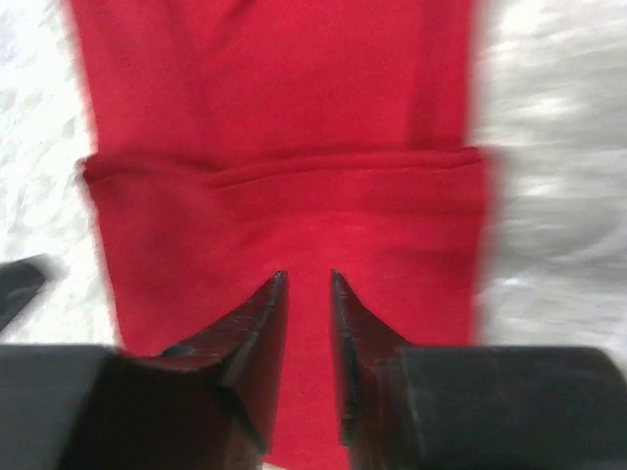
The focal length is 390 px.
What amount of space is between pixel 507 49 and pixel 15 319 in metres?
0.250

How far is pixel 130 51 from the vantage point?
22.8 cm

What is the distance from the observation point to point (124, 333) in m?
0.288

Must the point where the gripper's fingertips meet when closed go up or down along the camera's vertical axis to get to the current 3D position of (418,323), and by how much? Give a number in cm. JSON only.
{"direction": "down", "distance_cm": 2.8}

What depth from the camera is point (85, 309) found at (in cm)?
31.7

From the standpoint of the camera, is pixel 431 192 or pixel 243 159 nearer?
pixel 431 192

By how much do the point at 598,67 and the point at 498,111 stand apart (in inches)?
1.54

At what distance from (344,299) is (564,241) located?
0.120 meters

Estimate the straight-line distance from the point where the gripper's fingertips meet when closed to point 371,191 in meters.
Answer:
0.065

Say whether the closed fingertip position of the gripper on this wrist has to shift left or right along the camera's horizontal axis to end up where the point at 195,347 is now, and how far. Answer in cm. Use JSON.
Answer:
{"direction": "left", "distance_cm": 2.0}

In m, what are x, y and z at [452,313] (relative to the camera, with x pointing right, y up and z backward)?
(0.065, -0.040, -0.191)

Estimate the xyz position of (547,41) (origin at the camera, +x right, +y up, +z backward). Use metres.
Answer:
(0.094, 0.080, -0.159)

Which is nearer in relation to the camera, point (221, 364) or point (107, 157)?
point (221, 364)

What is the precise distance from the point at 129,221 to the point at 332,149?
6.30 inches

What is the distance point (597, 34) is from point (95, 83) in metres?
0.275

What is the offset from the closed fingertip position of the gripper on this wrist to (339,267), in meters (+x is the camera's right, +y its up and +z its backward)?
(0.015, 0.000, -0.060)

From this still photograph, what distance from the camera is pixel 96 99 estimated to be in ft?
0.824

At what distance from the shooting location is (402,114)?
0.585 ft

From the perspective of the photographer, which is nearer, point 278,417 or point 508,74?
point 508,74

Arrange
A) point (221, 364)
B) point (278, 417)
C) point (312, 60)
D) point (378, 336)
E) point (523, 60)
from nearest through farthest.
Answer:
point (221, 364)
point (378, 336)
point (523, 60)
point (312, 60)
point (278, 417)

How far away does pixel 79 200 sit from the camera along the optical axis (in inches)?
11.42

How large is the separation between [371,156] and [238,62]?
3.50 inches

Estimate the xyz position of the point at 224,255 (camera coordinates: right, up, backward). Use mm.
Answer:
(-59, -14, -237)

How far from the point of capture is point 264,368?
100 mm

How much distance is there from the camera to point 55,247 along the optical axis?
314 mm

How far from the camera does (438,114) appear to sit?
17.4cm

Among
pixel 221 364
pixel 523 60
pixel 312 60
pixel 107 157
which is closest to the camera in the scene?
pixel 221 364
